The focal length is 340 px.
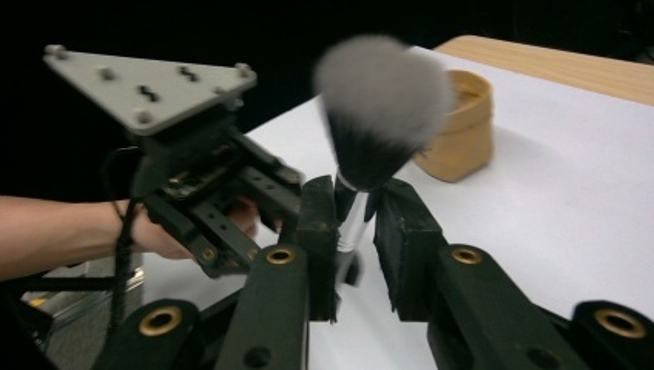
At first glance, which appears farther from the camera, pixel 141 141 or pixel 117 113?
pixel 141 141

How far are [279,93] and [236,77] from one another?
671 millimetres

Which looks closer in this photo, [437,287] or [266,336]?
[266,336]

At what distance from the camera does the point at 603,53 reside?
132.6 cm

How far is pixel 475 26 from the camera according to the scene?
1.22 metres

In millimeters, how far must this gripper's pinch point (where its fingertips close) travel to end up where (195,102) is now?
86

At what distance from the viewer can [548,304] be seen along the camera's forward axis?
0.675 feet

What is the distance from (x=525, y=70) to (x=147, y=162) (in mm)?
448

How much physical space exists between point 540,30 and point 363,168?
62.41 inches

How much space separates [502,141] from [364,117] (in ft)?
1.02

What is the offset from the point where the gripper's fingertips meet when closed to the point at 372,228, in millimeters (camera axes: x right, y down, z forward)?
(32, 30, 183)

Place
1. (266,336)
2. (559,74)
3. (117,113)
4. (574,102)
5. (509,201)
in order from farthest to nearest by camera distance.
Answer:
(559,74) > (574,102) > (509,201) > (117,113) > (266,336)

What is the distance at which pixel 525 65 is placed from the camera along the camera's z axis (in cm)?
43.4

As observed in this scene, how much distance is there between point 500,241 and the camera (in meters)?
0.25

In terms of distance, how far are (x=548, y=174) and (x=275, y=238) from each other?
24.7cm

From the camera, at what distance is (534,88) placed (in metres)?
0.37

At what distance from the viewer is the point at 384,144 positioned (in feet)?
0.21

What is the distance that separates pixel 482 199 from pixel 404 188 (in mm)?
218

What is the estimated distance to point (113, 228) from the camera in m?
0.26

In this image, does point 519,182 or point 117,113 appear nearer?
point 117,113

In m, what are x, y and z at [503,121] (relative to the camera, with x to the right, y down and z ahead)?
(0.185, -0.067, 0.346)

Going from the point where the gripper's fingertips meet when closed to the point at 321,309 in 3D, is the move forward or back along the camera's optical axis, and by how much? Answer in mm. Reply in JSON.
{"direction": "back", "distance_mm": 34}

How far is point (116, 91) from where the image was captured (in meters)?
0.14

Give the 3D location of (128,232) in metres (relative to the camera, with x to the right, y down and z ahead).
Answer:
(-0.138, 0.032, 0.234)

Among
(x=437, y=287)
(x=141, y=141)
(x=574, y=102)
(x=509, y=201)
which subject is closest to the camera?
(x=437, y=287)

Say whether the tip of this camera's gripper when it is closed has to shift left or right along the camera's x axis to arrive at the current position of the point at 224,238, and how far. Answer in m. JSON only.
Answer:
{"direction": "left", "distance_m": 0.059}

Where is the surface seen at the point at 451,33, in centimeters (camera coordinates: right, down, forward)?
(43.0, -52.3, 113.9)
